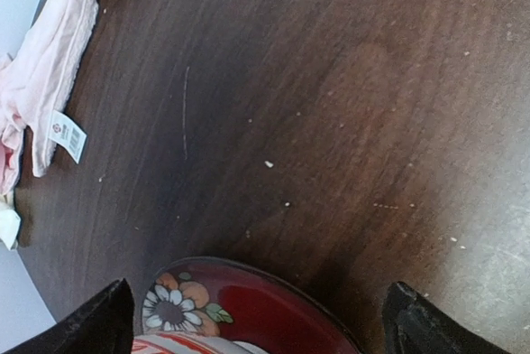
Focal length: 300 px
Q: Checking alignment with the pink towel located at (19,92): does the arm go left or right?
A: left
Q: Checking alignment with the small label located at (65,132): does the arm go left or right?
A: left
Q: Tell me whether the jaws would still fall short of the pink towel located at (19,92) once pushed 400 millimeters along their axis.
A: no
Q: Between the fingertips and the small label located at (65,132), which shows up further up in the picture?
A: the small label located at (65,132)
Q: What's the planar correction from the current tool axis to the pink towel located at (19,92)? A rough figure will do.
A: left 0.27 meters, then up 0.03 meters
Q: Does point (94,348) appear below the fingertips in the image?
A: yes
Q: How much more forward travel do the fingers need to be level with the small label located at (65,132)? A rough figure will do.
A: roughly 0.16 meters
